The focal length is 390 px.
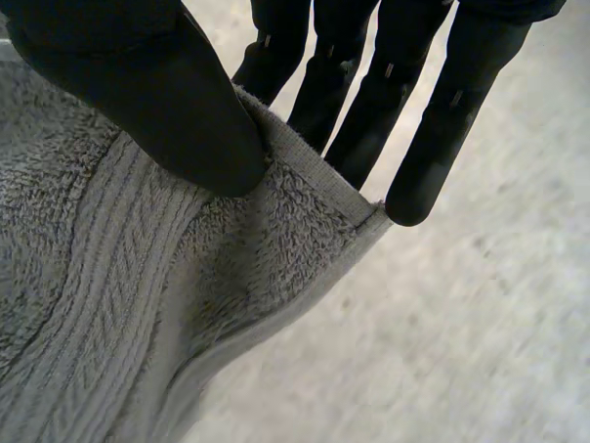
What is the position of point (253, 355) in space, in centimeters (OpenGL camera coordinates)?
(-5.8, -18.6, -53.8)

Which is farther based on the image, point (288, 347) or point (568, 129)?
point (568, 129)

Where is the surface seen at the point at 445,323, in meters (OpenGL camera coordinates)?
(0.234, -0.157, -0.601)

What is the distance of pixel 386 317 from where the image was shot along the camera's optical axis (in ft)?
1.933

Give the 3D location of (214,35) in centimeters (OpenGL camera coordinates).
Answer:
(-15.5, 35.7, -72.7)

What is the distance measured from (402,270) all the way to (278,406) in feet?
0.910

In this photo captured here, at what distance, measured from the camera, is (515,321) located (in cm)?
62.2

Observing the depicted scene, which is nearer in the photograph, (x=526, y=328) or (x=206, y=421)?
(x=206, y=421)

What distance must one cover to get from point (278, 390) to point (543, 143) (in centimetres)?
69.2

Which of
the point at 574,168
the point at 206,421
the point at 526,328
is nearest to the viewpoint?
the point at 206,421

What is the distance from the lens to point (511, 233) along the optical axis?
680 mm

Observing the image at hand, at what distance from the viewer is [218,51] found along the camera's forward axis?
71.4 centimetres

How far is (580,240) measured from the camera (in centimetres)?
69.9

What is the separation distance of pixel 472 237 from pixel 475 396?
0.252 meters

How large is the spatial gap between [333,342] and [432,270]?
0.204 m

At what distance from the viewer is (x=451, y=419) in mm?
552

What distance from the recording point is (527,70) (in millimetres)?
838

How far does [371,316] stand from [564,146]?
55.4 cm

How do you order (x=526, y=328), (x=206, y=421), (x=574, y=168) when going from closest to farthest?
(x=206, y=421) → (x=526, y=328) → (x=574, y=168)

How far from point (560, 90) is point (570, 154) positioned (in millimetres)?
163

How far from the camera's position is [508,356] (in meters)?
0.598

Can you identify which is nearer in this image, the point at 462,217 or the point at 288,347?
the point at 288,347

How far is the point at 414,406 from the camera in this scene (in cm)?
55.0
